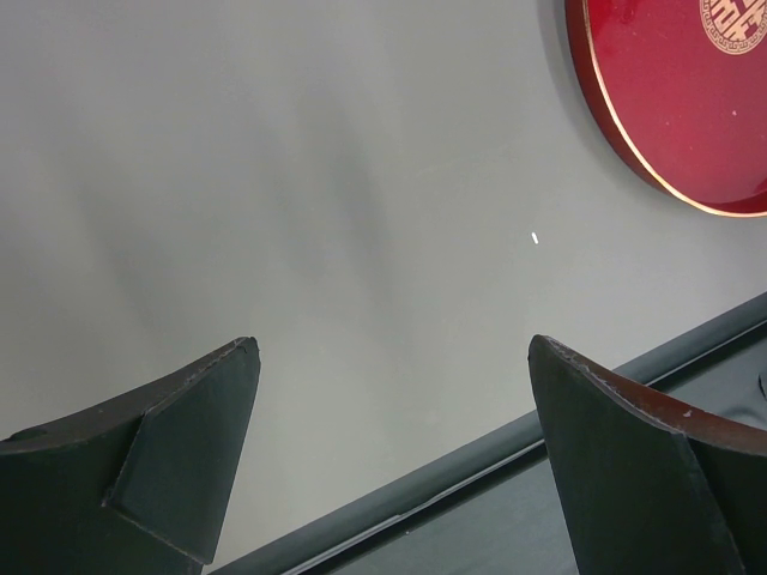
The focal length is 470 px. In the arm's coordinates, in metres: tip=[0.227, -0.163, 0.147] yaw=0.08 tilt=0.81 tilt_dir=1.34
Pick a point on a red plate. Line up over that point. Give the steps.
Red plate: pixel (672, 71)
Going straight down, the gripper lands at: (325, 298)
Offset right in the image ≈ 0.242 m
Offset up in the image ≈ 0.149 m
Image right, in the arm's axes = (cos(yaw), sin(yaw)) = (cos(0.08), sin(0.08)) = (0.997, 0.080)
Image up, in the arm's axes = (-sin(yaw), cos(yaw)) = (-0.080, 0.997)
Move = offset right × image right + offset up × image up = 0.242 × (0.997, 0.080) + 0.149 × (-0.080, 0.997) = (0.229, 0.168) m
Goal = tip + move = (0.227, -0.163) + (0.229, 0.168) = (0.456, 0.005) m
Length of the move = √(0.229² + 0.168²) = 0.284 m
Lined up already (within 0.02 m)? 0.284 ≥ 0.02, so no
